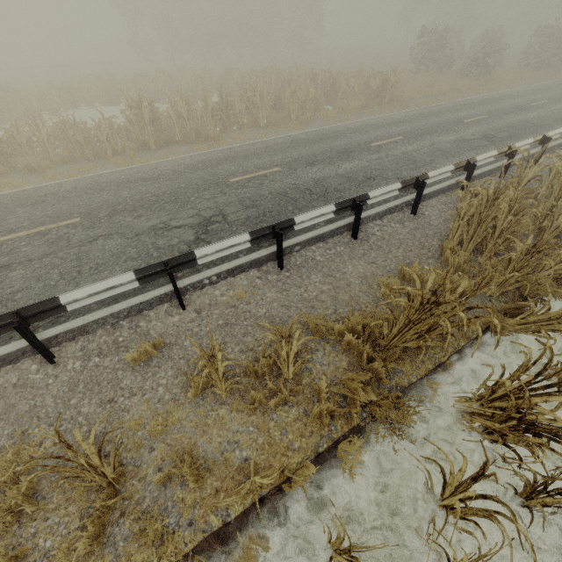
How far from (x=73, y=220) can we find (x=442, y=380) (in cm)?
860

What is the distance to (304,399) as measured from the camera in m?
3.76

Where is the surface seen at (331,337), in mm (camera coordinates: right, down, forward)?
(799, 897, 4449)

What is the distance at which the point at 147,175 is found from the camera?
923cm

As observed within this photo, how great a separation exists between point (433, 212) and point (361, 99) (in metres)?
13.2

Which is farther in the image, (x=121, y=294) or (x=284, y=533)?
(x=121, y=294)

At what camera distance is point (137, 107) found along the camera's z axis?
11.7 meters

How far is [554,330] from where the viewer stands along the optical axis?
13.7 feet

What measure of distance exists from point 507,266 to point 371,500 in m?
4.19

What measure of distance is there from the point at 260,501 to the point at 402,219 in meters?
6.55

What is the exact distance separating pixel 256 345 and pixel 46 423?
9.42ft

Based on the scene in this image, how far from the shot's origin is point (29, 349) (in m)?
4.33

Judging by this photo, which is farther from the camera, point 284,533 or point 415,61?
point 415,61

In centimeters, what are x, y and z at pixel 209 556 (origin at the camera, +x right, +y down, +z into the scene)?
(-73, 282, 288)

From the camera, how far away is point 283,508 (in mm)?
3180

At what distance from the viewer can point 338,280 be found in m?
5.48

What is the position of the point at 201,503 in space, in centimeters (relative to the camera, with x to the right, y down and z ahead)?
(-85, 238, 301)

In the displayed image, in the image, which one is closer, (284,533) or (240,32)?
(284,533)

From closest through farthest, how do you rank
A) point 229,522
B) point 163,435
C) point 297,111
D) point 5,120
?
point 229,522, point 163,435, point 297,111, point 5,120

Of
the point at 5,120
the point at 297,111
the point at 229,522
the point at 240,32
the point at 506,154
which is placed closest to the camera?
the point at 229,522

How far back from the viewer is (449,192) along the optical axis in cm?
809
